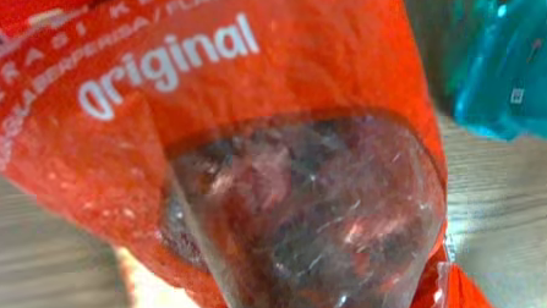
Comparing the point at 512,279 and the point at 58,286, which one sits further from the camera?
the point at 512,279

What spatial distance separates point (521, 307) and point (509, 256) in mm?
47

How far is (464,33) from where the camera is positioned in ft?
0.71

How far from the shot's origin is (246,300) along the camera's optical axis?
0.224 ft

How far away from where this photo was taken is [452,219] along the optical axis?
9.31 inches

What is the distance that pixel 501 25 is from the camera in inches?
7.86

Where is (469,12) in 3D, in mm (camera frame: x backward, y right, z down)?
(-214, 108, -78)

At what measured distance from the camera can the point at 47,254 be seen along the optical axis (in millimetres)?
186

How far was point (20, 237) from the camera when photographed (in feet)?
0.60

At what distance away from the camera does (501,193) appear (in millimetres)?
242

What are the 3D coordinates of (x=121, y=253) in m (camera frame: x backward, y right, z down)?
(-0.193, -0.072, 0.048)

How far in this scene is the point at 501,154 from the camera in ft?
0.78

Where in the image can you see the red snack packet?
(286,143)

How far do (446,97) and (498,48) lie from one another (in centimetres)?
3.7

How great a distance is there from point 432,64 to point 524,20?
0.05 m

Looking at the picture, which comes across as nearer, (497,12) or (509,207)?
(497,12)

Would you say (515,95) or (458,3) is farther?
(458,3)

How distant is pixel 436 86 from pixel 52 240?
0.21 m
